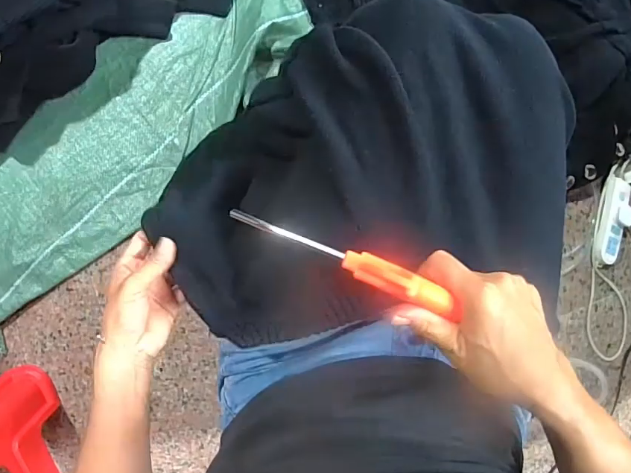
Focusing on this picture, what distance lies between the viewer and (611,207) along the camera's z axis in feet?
2.48

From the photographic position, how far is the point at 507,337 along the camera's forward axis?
27.5 centimetres

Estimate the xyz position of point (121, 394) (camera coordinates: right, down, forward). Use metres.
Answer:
(-0.174, 0.144, 0.373)

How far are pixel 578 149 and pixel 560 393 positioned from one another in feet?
1.89

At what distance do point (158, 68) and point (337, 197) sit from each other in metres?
0.51

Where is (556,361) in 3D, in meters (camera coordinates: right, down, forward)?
(0.169, 0.080, 0.276)

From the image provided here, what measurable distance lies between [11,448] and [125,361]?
44.1 centimetres

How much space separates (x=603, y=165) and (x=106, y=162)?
2.961 feet

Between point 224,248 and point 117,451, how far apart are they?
21.9 cm

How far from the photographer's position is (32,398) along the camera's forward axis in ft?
2.24

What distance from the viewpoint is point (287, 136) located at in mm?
428

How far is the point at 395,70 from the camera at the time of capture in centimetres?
35.0

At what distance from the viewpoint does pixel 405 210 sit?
1.204 ft

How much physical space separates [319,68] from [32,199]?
60.6cm

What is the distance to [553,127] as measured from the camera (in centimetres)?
38.0

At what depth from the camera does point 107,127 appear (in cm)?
72.0

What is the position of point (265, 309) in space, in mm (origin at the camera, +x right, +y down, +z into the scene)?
(-45, 65, 405)

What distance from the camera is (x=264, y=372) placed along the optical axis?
404mm
